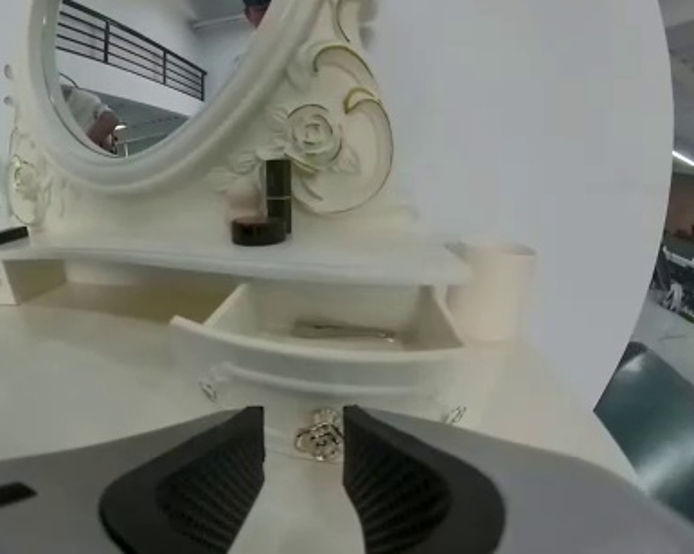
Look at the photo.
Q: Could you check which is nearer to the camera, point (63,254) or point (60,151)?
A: point (63,254)
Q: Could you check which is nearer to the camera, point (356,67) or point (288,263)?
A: point (288,263)
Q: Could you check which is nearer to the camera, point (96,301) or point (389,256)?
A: point (389,256)
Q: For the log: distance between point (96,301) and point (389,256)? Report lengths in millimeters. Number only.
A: 381
